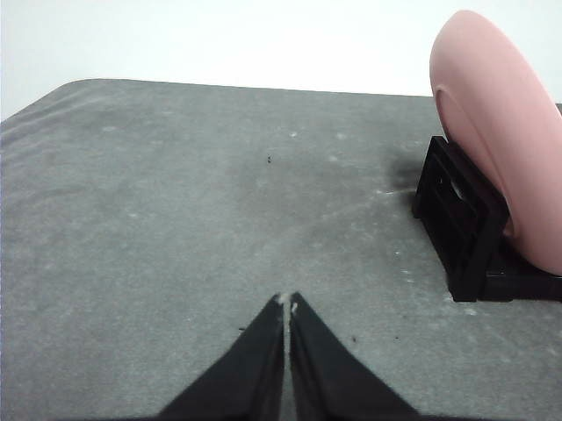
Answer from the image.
> Please tell me the depth of the surface at x=138, y=97 as seen from the camera. Roughly is fine.
about 63 cm
> What's the distance between the surface at x=138, y=97 and the surface at x=86, y=305? Roughly is fine.
about 44 cm
> How far apart are the surface at x=89, y=325 and the surface at x=219, y=214 in real space, point to point? Roughly is fine.
about 15 cm
> the depth at the surface at x=219, y=214? Roughly is fine.
about 37 cm
